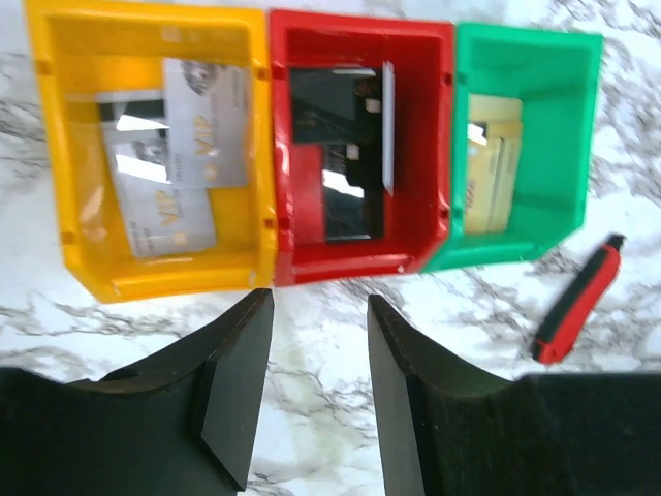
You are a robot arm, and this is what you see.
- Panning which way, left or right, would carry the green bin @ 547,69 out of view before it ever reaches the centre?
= left
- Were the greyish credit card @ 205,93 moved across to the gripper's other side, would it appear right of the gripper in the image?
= yes
